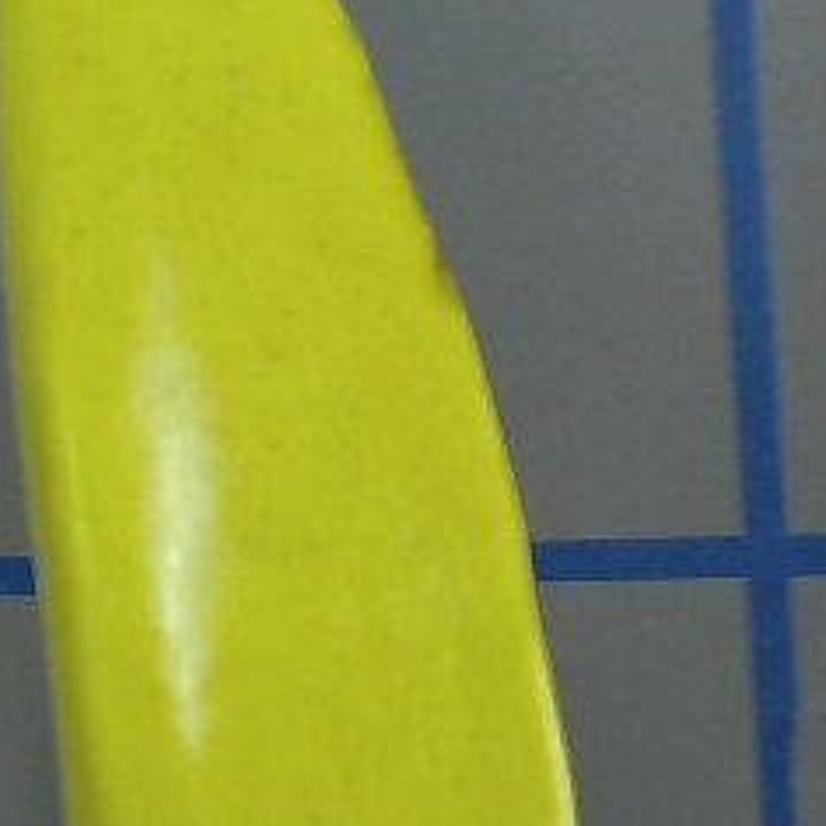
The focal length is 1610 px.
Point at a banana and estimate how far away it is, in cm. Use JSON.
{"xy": [313, 750], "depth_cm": 11.9}
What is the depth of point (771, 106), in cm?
38.6
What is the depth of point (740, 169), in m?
0.387
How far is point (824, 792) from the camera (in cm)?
38.1
